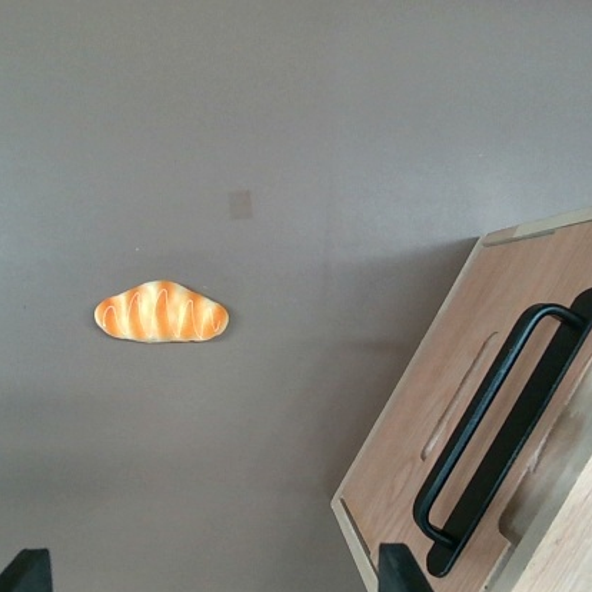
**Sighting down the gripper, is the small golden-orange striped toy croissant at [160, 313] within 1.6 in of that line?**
no

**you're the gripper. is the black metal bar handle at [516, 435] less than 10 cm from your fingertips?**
no

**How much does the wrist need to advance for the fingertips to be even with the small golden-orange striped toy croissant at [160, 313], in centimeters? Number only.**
40.1

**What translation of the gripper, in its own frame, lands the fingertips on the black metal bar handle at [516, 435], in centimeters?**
17.5 right / 2.8 down / 17.3 forward

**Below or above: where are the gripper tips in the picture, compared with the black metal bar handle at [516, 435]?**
below

